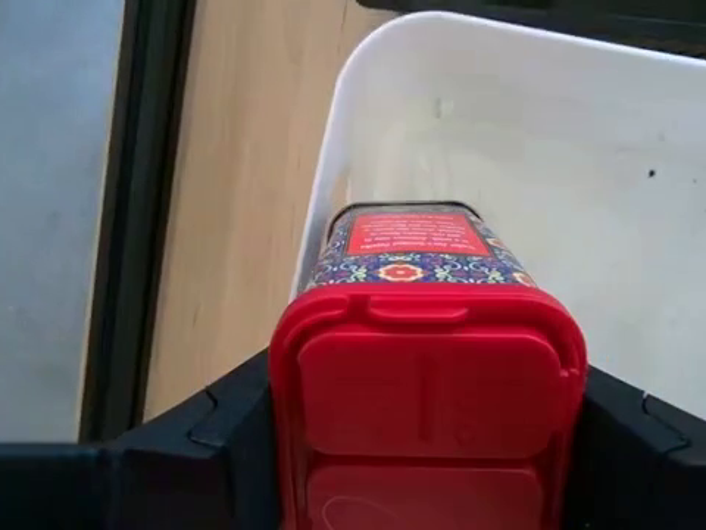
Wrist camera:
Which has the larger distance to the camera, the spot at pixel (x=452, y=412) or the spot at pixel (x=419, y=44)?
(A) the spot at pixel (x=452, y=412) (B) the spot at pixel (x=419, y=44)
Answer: (B) the spot at pixel (x=419, y=44)
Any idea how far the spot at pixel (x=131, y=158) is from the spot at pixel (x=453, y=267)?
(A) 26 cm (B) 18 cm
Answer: (B) 18 cm
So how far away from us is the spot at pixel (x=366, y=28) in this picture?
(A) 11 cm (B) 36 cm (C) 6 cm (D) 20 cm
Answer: (D) 20 cm
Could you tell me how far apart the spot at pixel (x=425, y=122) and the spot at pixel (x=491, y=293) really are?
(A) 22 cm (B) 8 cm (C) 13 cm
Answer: (B) 8 cm
